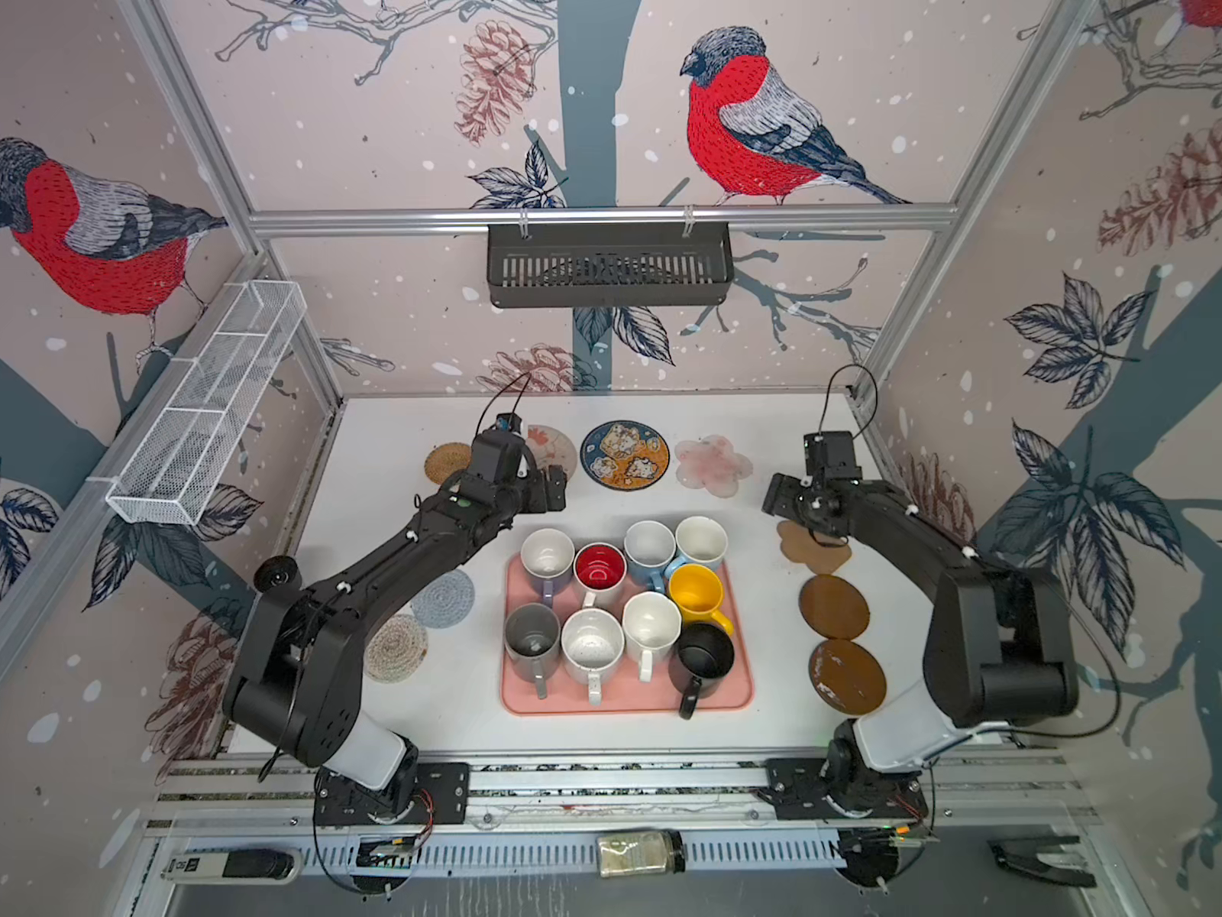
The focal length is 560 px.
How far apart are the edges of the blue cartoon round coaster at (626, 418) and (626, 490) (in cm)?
17.3
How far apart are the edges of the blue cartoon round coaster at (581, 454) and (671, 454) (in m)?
0.183
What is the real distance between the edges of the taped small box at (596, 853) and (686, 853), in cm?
11.0
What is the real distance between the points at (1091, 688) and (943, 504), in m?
0.352
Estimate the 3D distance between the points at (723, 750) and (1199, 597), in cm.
57.0
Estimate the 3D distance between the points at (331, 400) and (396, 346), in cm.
21.0
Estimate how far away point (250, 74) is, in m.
0.798
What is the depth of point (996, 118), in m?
0.837
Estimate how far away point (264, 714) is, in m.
0.447
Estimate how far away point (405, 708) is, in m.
0.832
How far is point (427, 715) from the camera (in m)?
0.819
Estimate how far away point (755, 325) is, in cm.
115.4
